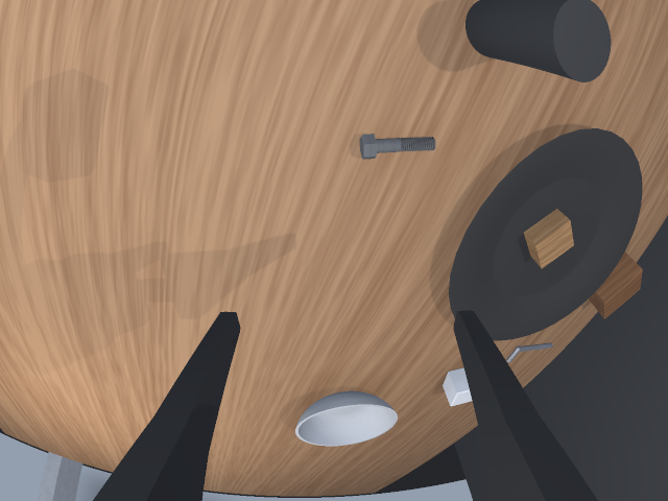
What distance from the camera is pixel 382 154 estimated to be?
0.183 m

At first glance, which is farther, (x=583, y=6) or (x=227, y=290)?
(x=227, y=290)

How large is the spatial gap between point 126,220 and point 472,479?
3.422 ft

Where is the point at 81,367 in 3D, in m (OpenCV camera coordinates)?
(-0.265, 0.124, 0.266)

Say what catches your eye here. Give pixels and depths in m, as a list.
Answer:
- block (549, 238): 0.210 m
- hex key (527, 348): 0.331 m
- bowl (346, 419): 0.356 m
- bolt (394, 145): 0.170 m
- cylinder (543, 34): 0.090 m
- plate (531, 192): 0.203 m

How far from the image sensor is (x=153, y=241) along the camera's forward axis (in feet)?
0.640

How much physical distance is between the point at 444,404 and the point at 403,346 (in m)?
0.169

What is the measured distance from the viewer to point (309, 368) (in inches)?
11.59

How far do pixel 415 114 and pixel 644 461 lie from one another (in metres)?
0.755

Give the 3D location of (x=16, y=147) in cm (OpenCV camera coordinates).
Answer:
(-20.3, -6.6, 13.7)

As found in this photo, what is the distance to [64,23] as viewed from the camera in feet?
0.349

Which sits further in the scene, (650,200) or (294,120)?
(650,200)

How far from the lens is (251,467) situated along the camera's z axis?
45.7 centimetres

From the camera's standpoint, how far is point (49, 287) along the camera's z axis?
203mm

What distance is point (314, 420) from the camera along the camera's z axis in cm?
34.1

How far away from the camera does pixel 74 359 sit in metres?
0.258

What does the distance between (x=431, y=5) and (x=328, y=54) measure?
0.061 metres

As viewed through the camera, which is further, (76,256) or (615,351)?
(615,351)
